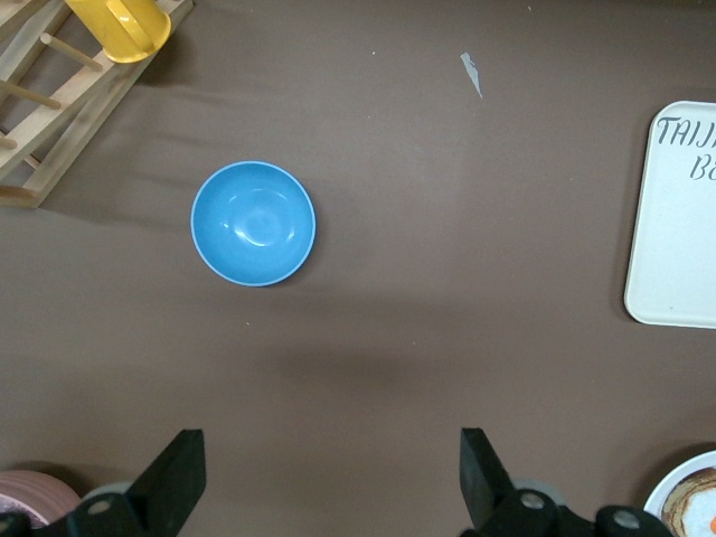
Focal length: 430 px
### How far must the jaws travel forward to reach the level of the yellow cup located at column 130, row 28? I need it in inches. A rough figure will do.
Roughly 10 inches.

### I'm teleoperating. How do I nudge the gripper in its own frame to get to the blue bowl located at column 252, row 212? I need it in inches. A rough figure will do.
Move the gripper 5 inches to the left, 4 inches up and 14 inches forward.

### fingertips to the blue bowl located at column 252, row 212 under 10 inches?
No

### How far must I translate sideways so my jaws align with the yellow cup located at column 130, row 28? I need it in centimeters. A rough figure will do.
It comes to 20 centimeters to the left.

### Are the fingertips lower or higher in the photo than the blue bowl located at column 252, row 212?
The fingertips are lower in the photo.

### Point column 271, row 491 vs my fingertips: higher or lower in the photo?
In the photo, point column 271, row 491 appears lower than the fingertips.

